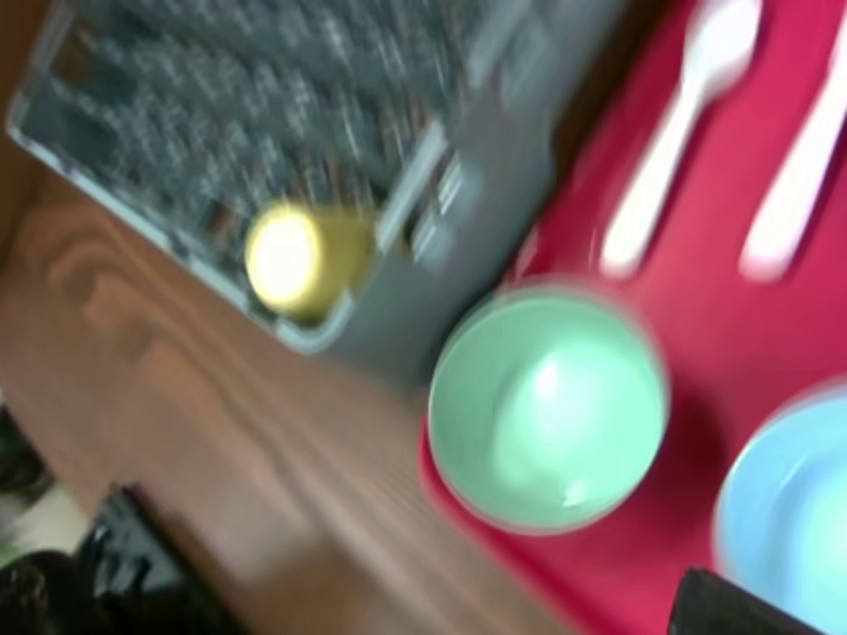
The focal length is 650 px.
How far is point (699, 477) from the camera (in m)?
0.313
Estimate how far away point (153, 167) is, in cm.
60.5
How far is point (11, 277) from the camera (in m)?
0.774
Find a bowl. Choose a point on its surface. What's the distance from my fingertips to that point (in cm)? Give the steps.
Where the fingertips would meet: at (356, 597), depth ≈ 9.5 cm
Bowl: at (549, 389), depth ≈ 36.2 cm
Forward = object depth - fingertip depth = 36.2 - 9.5 = 26.7 cm
Right of the fingertips ≈ 10.7 cm
Down from the fingertips ≈ -1.7 cm
Total distance = √(forward² + right² + down²) = √(26.7² + 10.7² + (-1.7)²) = 28.8 cm
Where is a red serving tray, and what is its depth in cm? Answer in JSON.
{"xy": [757, 341], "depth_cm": 31.1}
